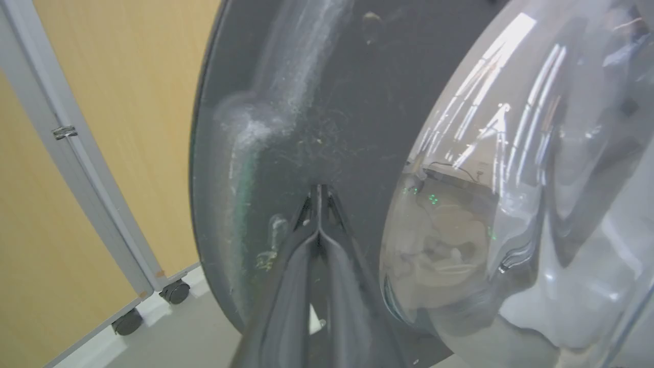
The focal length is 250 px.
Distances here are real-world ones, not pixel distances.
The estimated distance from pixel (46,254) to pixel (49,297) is 9.2 centimetres.
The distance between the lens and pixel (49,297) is 44.0 centimetres.
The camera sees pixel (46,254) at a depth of 42.4 centimetres.
